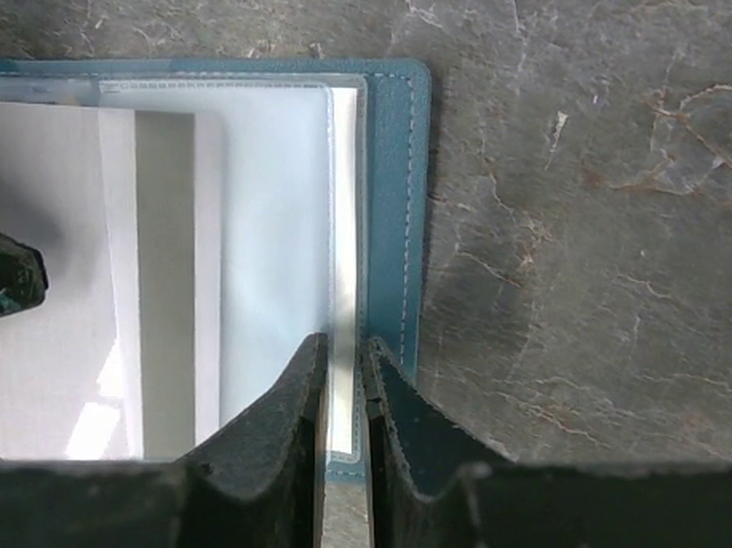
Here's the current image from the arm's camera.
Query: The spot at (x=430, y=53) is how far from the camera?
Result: 140mm.
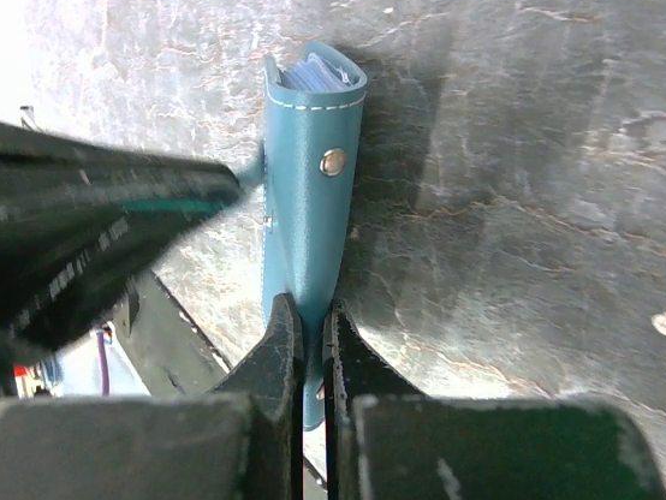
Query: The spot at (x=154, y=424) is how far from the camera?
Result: 32mm.
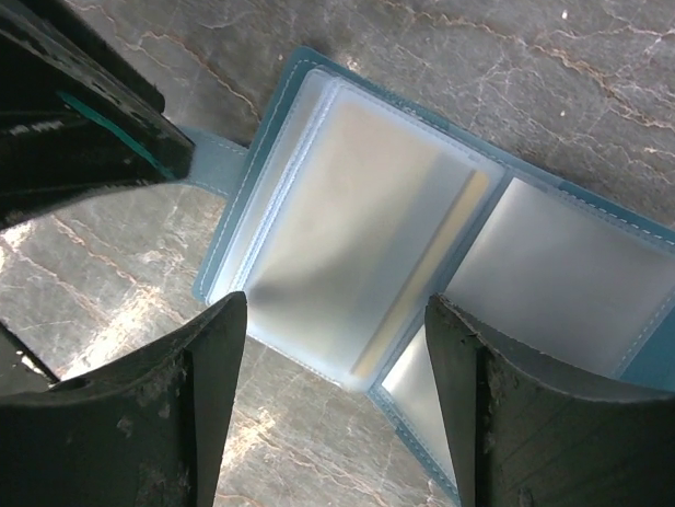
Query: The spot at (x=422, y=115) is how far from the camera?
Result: 145mm.
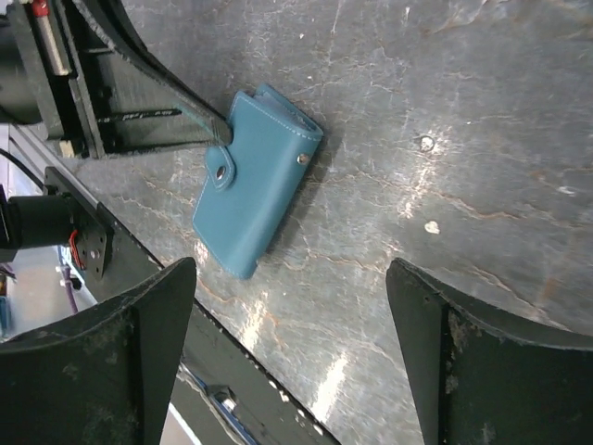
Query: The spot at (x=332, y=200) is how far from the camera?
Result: 214mm.
